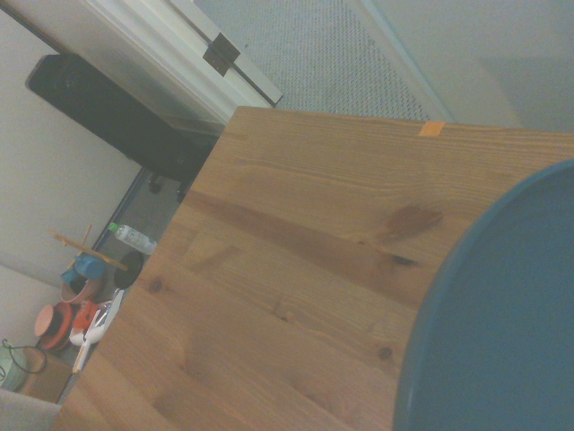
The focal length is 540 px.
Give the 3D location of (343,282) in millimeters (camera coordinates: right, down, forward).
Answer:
(50, 60, 482)

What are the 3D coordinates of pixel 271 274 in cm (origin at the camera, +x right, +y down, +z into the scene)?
(-1.6, 6.0, 54.4)

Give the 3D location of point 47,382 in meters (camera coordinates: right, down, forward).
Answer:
(-0.832, 0.586, 1.905)

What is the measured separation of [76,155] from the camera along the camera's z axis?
2.263m

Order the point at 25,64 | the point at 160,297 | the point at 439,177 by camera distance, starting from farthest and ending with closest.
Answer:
the point at 25,64 > the point at 160,297 > the point at 439,177

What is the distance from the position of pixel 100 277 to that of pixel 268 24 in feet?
4.456

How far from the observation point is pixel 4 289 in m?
2.113

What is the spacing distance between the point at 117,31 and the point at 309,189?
4.586 ft

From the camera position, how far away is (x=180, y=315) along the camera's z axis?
23.67 inches

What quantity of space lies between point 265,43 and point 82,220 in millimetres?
1113

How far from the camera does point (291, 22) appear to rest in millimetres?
2408

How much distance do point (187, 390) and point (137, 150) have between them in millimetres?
1518

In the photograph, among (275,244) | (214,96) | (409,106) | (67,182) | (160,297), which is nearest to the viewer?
(275,244)

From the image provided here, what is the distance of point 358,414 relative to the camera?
41.4 centimetres

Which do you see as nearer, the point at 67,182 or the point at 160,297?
the point at 160,297

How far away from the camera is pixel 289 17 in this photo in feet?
8.016

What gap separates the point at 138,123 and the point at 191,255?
137.9 cm

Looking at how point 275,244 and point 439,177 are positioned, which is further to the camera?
point 275,244

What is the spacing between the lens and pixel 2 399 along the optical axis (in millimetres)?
641

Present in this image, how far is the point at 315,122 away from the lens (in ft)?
2.041

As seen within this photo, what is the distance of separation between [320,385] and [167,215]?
179.7cm

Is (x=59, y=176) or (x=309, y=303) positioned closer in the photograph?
(x=309, y=303)

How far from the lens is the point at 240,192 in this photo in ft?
2.110
